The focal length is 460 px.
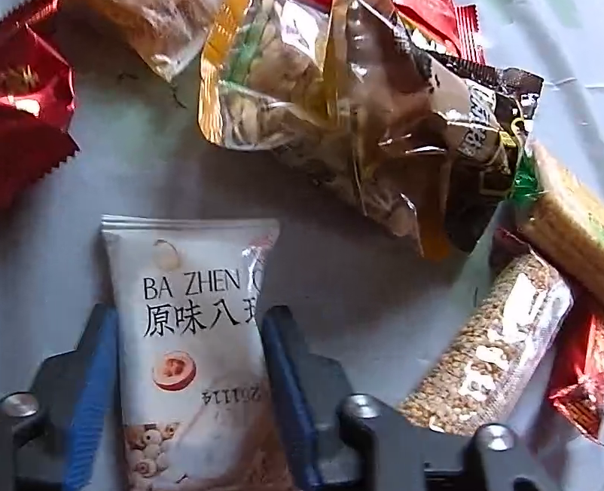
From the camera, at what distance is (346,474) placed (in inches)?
2.84

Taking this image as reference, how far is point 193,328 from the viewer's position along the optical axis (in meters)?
0.107

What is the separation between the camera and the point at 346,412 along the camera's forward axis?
8.3cm

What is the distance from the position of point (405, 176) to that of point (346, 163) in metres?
0.018

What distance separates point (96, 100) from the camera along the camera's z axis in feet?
0.417

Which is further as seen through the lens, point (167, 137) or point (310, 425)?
point (167, 137)

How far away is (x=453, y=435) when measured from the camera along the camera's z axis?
86 mm

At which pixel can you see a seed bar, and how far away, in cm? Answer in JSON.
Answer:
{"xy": [493, 346], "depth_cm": 12.7}

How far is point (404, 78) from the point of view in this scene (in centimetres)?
10.1

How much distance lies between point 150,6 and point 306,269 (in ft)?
0.304

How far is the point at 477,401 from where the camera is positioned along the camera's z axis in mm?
118

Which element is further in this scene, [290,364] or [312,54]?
[312,54]

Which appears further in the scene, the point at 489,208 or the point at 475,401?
the point at 489,208

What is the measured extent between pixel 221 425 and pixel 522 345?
3.50 inches

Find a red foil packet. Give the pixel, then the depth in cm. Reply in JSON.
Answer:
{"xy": [8, 113], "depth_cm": 10.3}

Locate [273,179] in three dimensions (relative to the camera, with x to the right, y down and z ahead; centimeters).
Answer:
(-0.8, -1.9, 13.6)

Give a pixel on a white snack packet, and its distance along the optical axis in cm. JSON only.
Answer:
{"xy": [192, 271], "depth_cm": 10.9}

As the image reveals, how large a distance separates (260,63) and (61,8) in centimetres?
7.6

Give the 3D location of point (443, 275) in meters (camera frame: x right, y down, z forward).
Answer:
(0.046, 0.010, 0.145)

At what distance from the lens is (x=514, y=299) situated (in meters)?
0.136

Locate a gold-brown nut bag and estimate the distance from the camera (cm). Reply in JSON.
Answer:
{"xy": [351, 97], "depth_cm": 10.5}
